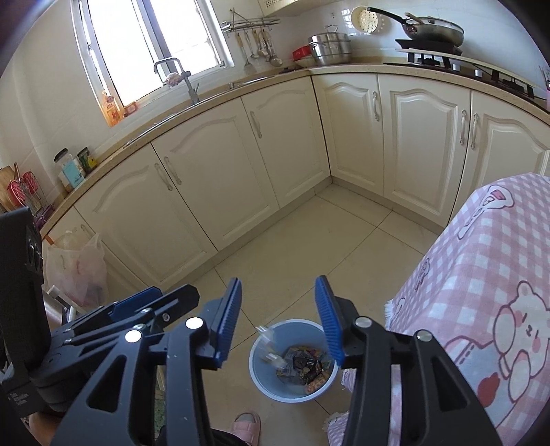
<question>the beige floor tiles at x=309, y=247 or the beige stone countertop at x=343, y=70 nearer to camera</question>
<answer>the beige stone countertop</answer>
<question>Checking: how far is the spot at pixel x=258, y=87 from my camera right now, in millimeters?</question>
<answer>around 798 millimeters</answer>
<question>Which has the larger depth value, the spot at pixel x=236, y=95 or the spot at pixel x=237, y=75?</question>
<answer>the spot at pixel x=237, y=75</answer>
<question>Tell me how far into the scene the spot at pixel x=105, y=248 sits, measured from the camera. Use millimeters.</question>
<answer>around 722 millimeters</answer>
<question>Tell me if the spot at pixel x=221, y=264 is beyond 700 millimeters from the camera.</question>
<answer>yes</answer>
